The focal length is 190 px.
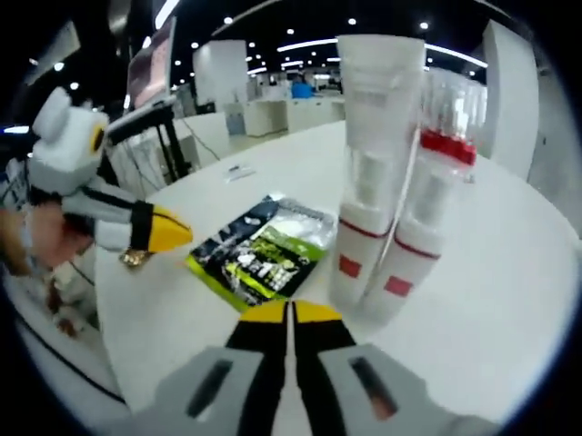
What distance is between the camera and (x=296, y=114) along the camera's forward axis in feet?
8.190

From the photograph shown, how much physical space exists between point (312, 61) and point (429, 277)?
5629mm

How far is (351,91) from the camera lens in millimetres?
96

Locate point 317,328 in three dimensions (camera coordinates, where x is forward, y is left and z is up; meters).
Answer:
(0.078, -0.012, -0.052)

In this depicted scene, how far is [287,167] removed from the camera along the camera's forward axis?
0.368 metres

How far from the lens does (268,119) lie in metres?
3.118

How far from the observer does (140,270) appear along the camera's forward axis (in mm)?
174

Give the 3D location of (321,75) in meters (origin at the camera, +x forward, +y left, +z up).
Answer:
(4.061, -0.797, 3.808)

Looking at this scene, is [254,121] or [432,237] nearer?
[432,237]

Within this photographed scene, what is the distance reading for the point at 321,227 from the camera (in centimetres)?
21.8

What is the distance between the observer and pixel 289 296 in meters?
0.151

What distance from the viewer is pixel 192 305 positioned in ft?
0.476

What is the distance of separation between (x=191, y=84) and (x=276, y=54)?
232.1cm

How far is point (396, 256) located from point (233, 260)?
15.2 centimetres

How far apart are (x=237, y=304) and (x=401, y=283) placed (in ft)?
0.418

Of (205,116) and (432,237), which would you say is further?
(205,116)

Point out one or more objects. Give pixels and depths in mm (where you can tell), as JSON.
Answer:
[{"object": "bottles", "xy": [364, 227]}, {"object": "tube", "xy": [380, 77], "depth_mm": 81}]

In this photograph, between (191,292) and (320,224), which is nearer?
(191,292)
